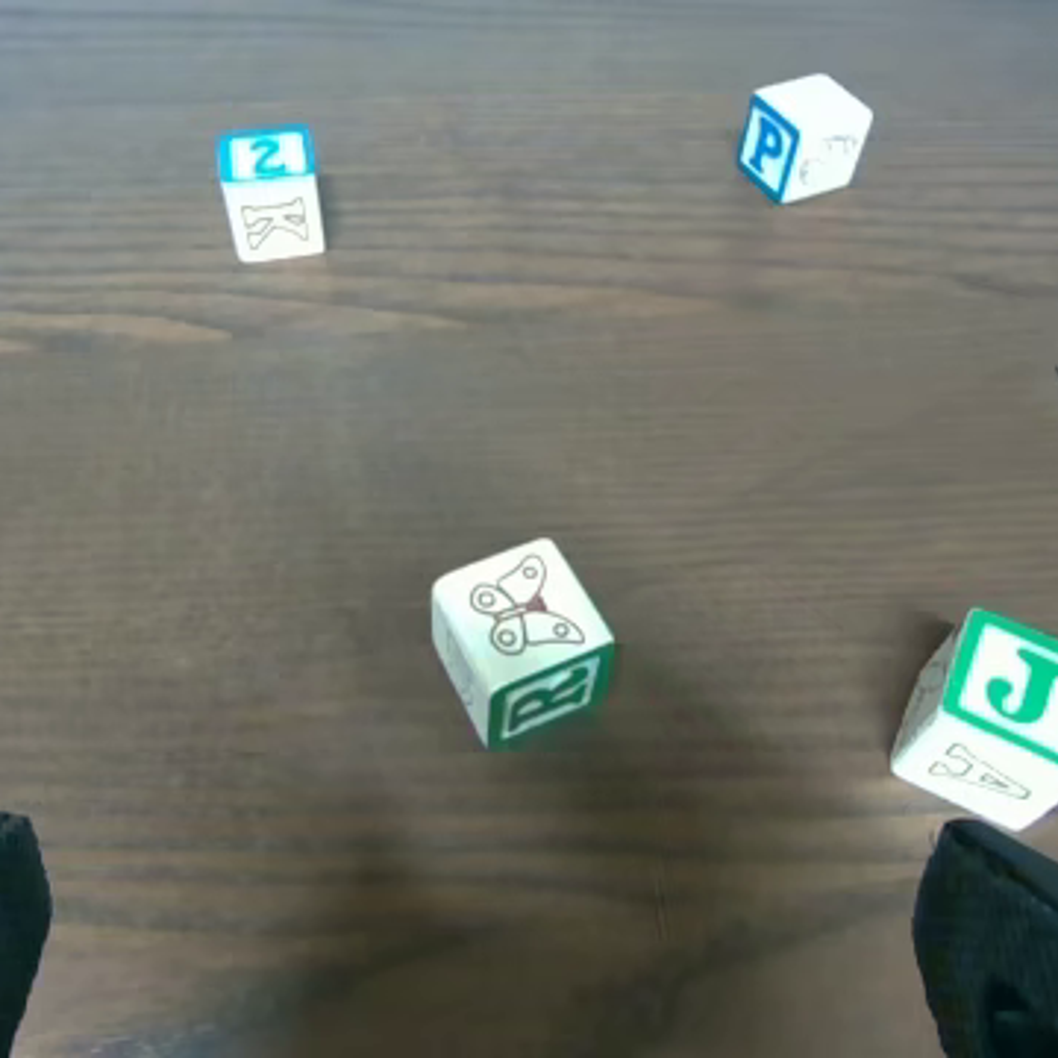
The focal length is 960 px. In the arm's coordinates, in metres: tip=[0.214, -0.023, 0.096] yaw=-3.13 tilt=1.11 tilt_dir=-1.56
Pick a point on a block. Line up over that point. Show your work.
Block: pixel (521, 636)
Spot straight below the gripper: (462, 1054)
Error right in the picture ≈ 0.011 m
Error up in the picture ≈ 0.073 m
Picture right, in the arm's axes = (cos(yaw), sin(yaw)) = (cos(-3.13), sin(-3.13)) = (-1.000, -0.012)
Picture up, in the arm's axes = (-sin(yaw), cos(yaw)) = (0.012, -1.000)
Move = error right × picture right + error up × picture up = 0.011 × (-1.000, -0.012) + 0.073 × (0.012, -1.000) = (-0.010, -0.073) m
Goal = tip + move = (0.214, -0.023) + (-0.010, -0.073) = (0.204, -0.096) m
Length of the move = √((-0.010)² + (-0.073)²) = 0.074 m
Lined up to begin with (within 0.02 m)? 0.074 ≥ 0.02, so no
